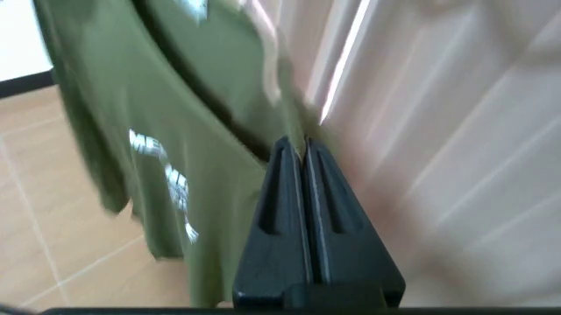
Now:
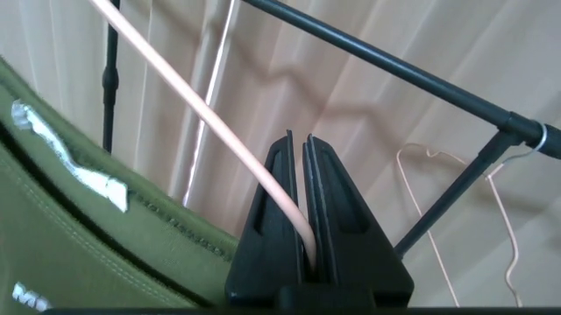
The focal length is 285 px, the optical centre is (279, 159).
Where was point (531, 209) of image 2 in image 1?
out of view
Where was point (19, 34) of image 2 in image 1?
out of view
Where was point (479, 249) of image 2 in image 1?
out of view
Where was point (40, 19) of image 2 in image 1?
out of view
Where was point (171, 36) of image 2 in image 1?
out of view
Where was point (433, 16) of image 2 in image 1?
out of view
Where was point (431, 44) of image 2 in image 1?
out of view
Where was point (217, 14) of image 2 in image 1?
out of view
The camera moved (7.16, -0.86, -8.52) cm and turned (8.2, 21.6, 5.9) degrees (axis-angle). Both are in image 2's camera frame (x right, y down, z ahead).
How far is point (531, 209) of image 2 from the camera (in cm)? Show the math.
In image 1: out of view, so can't triangulate
Estimated depth ≈ 59.9 cm
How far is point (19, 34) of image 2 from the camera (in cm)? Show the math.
In image 1: out of view, so can't triangulate
Estimated depth ≈ 87.7 cm
